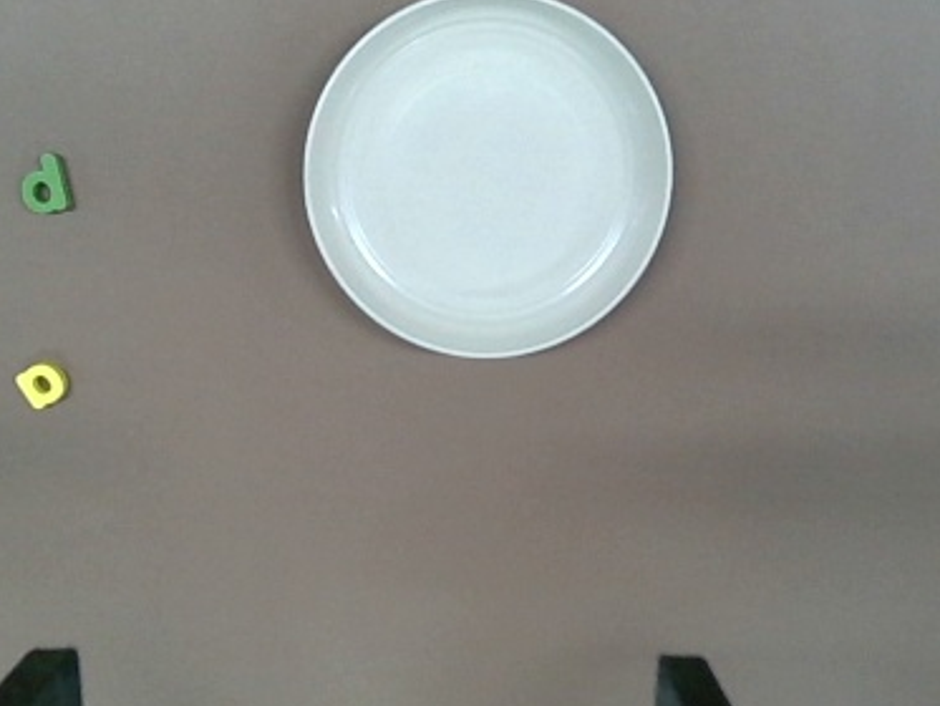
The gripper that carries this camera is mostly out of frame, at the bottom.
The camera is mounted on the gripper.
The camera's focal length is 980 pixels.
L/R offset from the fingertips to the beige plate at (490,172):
Right: 41 millimetres
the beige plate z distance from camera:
543 millimetres
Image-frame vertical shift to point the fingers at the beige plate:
Up
